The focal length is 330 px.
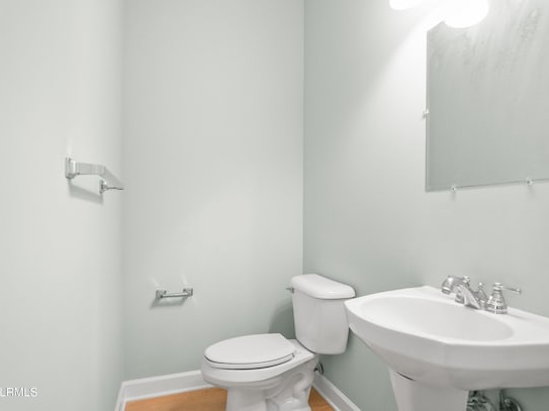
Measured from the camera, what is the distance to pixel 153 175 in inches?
74.7

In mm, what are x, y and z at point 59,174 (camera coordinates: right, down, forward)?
(-511, -74, 800)

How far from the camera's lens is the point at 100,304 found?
1244 millimetres

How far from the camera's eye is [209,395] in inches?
74.4

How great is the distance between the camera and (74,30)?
927 mm

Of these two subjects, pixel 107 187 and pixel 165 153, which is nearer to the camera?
pixel 107 187

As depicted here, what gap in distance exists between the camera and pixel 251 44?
208 centimetres

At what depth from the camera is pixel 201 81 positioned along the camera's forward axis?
1987 millimetres

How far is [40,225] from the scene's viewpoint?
70 cm

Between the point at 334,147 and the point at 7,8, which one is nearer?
the point at 7,8

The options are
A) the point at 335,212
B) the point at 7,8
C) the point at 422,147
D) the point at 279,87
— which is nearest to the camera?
the point at 7,8

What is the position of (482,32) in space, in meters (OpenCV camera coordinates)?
(0.64, -0.53, 1.00)

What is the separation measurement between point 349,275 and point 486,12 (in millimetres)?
1183

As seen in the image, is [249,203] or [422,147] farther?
[249,203]

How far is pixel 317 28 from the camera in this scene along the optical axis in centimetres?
201

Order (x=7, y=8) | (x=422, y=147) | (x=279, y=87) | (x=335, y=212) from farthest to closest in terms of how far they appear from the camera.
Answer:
1. (x=279, y=87)
2. (x=335, y=212)
3. (x=422, y=147)
4. (x=7, y=8)

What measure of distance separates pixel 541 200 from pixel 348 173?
0.92 meters

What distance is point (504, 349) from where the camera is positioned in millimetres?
649

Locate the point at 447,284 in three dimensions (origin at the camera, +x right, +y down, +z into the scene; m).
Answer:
(0.53, 0.24, 0.99)

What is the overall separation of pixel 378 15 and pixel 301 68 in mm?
780

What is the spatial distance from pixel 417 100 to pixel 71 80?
1.14 m

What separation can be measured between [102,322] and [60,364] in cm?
49

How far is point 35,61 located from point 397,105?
1.20 m
